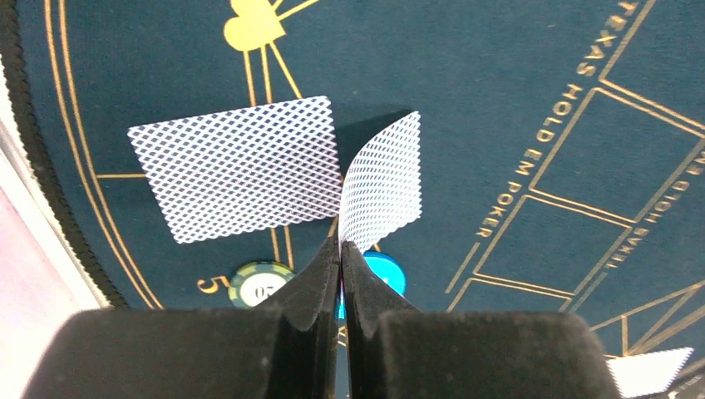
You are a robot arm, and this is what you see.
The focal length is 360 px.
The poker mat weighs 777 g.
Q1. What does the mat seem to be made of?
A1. It seems to be made of fabric.

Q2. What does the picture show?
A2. A gripper is at a bent playing card above a dark poker mat with another card and some chips on it.

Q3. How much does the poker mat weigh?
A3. 777 g

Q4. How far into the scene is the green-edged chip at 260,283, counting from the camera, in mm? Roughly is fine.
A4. 200mm

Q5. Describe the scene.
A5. A dark gripper reaches over a dark blue poker mat with gold lines and lettering. It is at a bent, patterned card, with another patterned card lying flat beside it. Two round chips sit nearby, and part of another pale item shows at the lower right.

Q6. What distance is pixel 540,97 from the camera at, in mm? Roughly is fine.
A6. 174mm

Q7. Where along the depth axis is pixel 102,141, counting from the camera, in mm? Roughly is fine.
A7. 153mm

